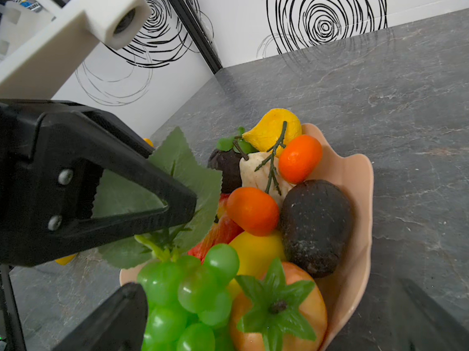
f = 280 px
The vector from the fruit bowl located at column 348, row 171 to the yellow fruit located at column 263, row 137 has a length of nine centimetres.
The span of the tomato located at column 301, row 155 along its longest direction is four centimetres.
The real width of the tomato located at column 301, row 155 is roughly three centimetres.
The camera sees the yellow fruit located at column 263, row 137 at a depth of twenty-nine centimetres.
